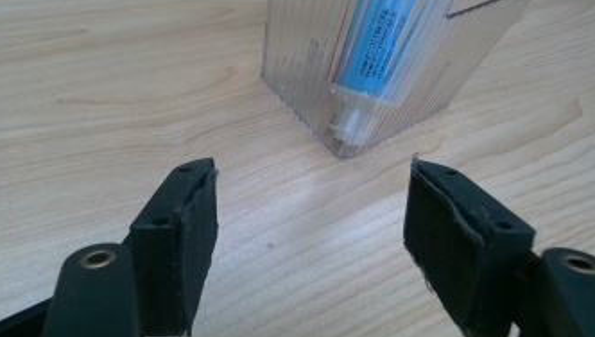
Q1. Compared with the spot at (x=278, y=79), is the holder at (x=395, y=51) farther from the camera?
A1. no

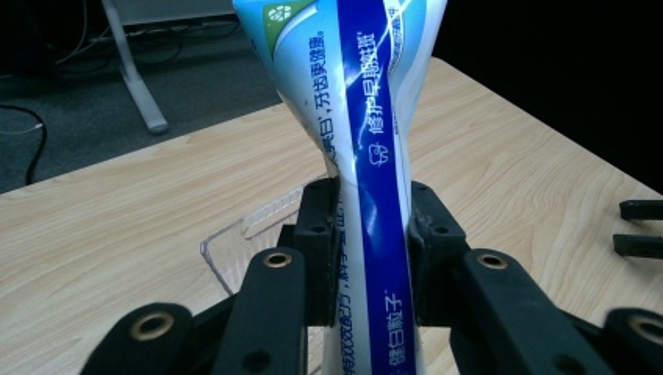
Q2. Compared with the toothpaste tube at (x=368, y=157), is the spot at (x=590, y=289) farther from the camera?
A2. yes

